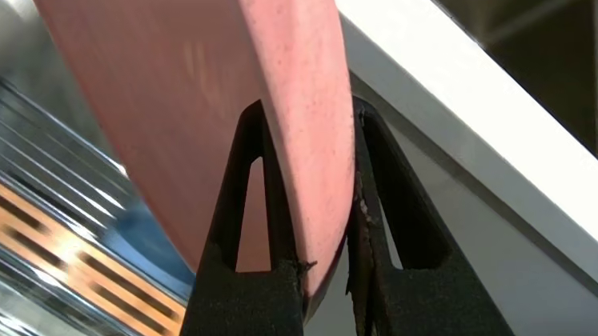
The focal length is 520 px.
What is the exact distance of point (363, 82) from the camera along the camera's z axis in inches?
16.59

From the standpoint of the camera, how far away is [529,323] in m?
0.641

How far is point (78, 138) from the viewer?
60.1cm

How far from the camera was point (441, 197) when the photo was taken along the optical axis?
0.520 metres
